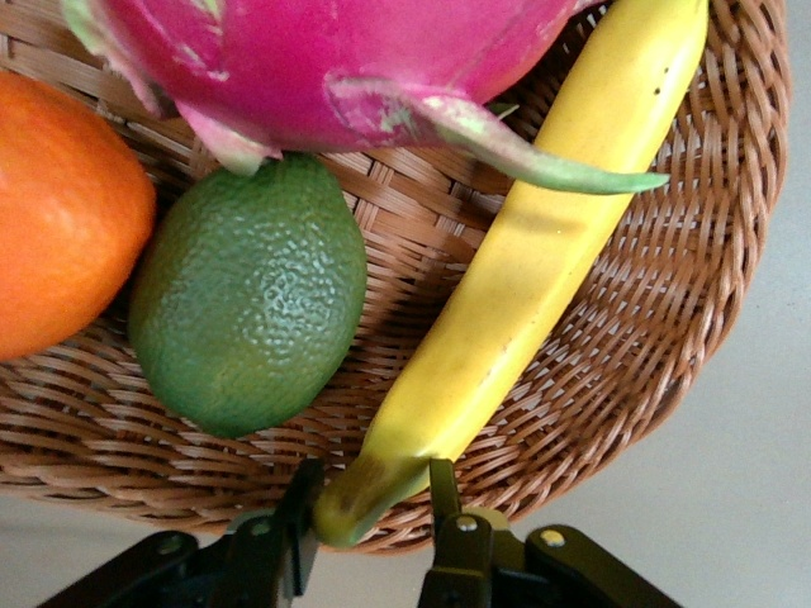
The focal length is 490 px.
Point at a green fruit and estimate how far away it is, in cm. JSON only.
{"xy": [249, 290], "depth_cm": 12.7}
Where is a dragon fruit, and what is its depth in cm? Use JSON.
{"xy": [269, 76], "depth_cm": 8.8}
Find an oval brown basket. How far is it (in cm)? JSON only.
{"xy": [89, 440], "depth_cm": 14.5}
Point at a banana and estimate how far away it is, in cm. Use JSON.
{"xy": [621, 95], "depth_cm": 14.3}
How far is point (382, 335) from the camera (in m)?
0.204
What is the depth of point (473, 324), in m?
0.158
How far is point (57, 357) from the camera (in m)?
0.155
